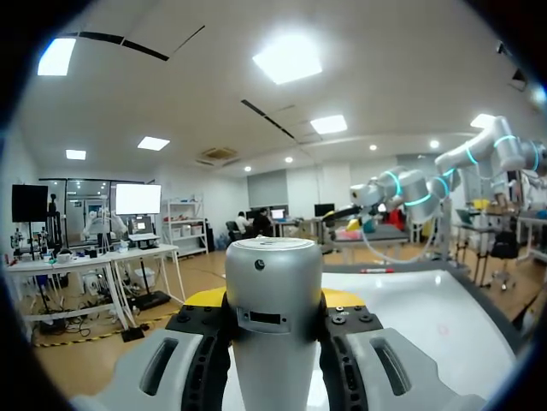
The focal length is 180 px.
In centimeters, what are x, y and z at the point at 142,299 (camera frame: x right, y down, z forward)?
(-170.0, 109.9, 160.1)

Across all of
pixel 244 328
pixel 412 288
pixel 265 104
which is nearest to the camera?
pixel 244 328

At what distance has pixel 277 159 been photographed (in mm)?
4866

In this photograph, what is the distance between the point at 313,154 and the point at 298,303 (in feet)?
15.988

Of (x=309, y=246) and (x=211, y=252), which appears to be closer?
(x=309, y=246)

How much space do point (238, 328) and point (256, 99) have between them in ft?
9.026

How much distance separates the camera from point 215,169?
5339 mm

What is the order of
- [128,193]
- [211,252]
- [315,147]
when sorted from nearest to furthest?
[128,193] → [315,147] → [211,252]

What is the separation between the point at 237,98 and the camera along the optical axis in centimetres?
214.5

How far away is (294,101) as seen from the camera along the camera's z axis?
2.355m

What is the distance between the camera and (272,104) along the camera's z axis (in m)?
2.417

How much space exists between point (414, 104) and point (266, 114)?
2577 millimetres

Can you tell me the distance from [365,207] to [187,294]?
2.485 m

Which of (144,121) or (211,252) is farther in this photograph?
(211,252)

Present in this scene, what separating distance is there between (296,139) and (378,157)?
2.681m

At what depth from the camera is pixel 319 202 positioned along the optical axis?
5432mm

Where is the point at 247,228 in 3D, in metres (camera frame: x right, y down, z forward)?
(-0.981, 0.536, 5.808)

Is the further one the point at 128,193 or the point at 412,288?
the point at 128,193

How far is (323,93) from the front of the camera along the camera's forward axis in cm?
213.4

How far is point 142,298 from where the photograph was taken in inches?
63.77

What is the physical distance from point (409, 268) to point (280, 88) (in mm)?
2429

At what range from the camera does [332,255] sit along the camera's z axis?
152.06 inches

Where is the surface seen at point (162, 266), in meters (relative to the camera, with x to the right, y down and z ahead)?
(-1.464, 0.701, 1.899)
